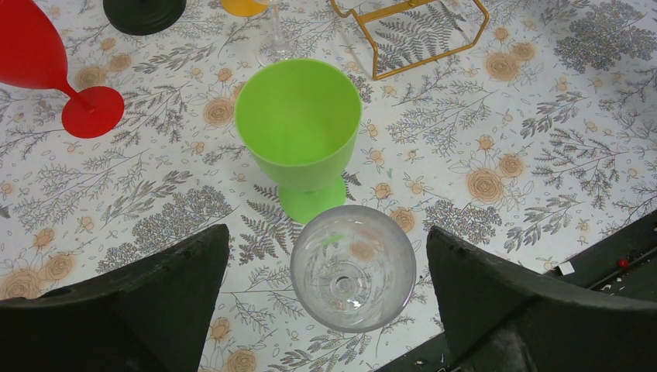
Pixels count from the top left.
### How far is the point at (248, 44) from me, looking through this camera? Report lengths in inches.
17.5 inches

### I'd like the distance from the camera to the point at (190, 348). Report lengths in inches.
4.3 inches

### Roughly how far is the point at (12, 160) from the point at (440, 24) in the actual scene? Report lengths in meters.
0.565 meters

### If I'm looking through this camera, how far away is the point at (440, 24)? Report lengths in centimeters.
45.6 centimeters

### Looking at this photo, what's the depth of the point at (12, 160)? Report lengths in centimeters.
38.9 centimeters

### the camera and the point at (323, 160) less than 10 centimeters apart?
no

